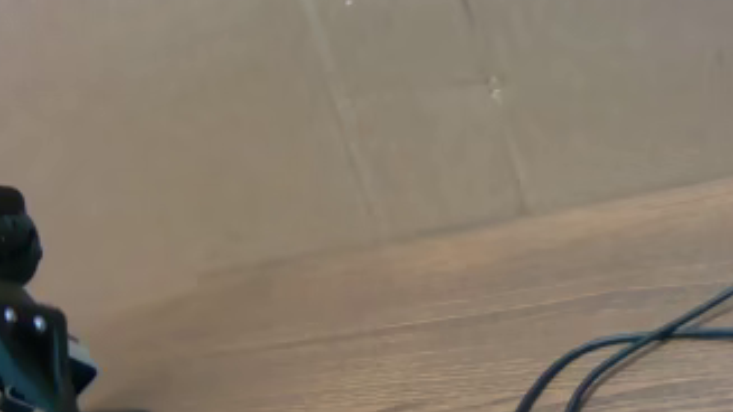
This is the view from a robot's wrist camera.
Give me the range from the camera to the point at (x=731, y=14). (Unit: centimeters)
51.6
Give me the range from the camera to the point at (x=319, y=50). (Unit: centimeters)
65.6
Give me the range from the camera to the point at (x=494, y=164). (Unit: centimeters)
63.3
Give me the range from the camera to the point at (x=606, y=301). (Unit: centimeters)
46.4
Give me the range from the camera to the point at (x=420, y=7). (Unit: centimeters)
60.5
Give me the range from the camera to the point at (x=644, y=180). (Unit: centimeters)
58.6
